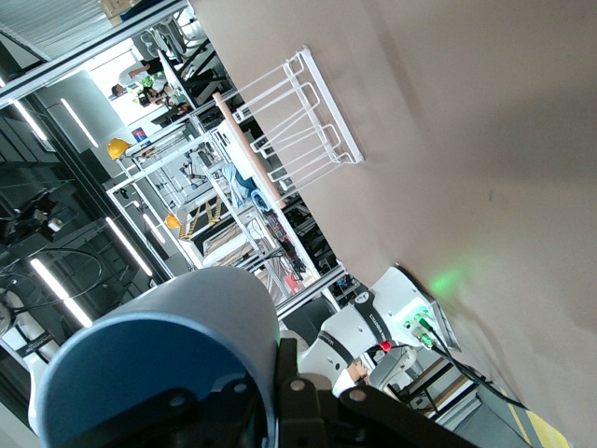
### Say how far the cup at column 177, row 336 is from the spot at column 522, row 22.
about 13.3 inches

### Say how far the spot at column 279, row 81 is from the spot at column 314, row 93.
about 7.2 inches

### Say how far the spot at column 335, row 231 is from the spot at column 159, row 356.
about 46.2 inches

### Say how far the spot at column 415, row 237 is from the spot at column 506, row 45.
about 17.7 inches

